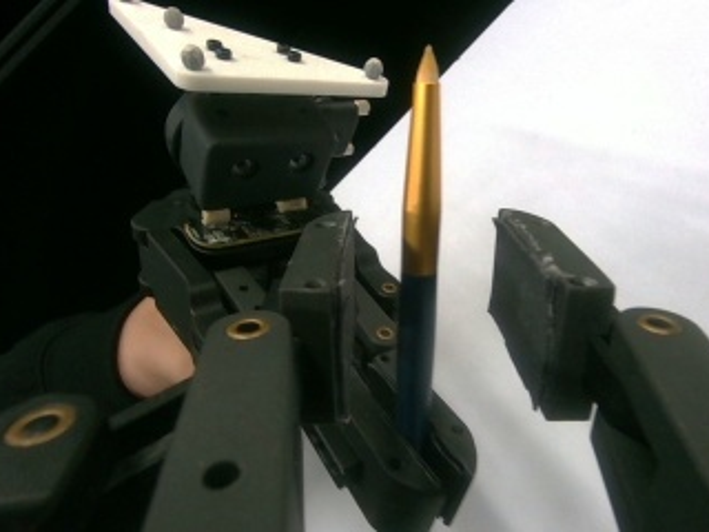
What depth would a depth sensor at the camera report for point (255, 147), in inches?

5.8 inches

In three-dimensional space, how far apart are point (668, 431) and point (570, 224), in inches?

8.7 inches

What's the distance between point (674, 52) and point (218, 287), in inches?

11.8 inches

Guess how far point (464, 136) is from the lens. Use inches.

15.0 inches

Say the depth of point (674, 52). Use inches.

10.9 inches

